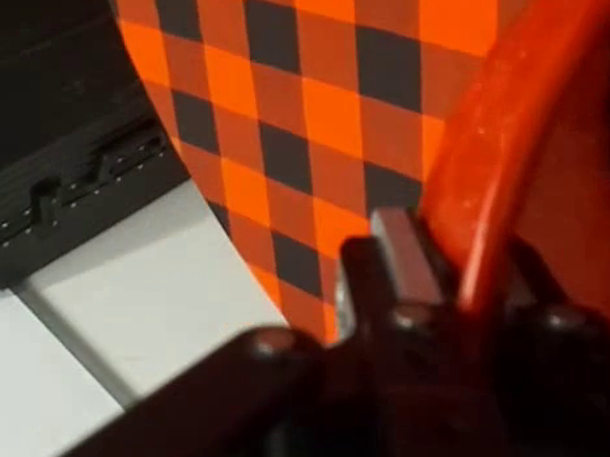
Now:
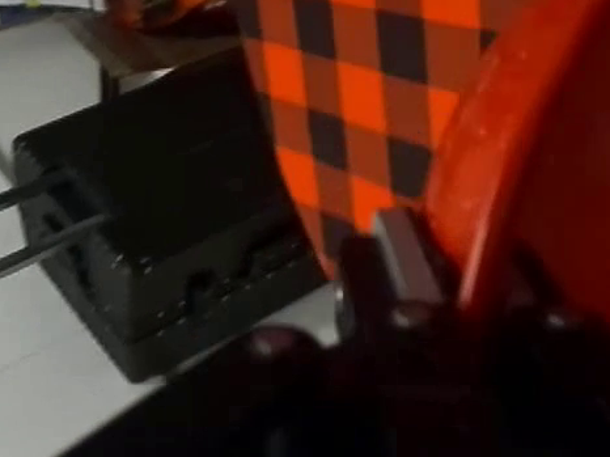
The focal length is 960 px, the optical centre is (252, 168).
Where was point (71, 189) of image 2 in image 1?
out of view
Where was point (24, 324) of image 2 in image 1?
out of view
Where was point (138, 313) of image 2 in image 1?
out of view
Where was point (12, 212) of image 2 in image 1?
out of view
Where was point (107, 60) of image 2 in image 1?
out of view
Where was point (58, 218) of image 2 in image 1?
out of view
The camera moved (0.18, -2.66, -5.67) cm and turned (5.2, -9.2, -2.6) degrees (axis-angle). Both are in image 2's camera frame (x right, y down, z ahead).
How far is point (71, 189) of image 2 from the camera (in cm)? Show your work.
In image 1: out of view, so can't triangulate
Depth ≈ 160.2 cm
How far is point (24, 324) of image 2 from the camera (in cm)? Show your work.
In image 1: out of view, so can't triangulate
Depth ≈ 174.0 cm
